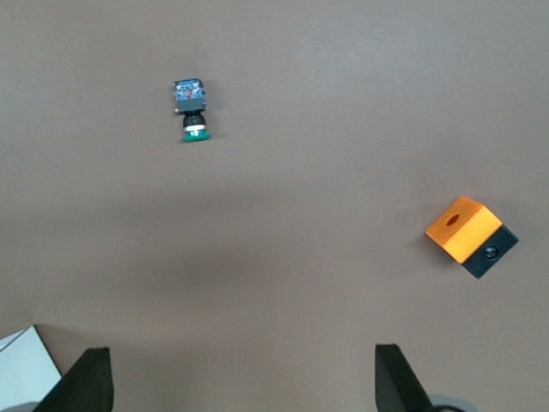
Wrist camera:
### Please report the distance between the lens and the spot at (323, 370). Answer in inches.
27 in.

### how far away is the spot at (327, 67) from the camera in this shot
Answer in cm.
58 cm.

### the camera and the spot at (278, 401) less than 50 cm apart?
No.

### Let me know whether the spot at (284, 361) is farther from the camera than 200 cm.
No.

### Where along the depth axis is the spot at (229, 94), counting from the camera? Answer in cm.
59 cm.

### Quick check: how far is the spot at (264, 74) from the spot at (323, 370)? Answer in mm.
438 mm.

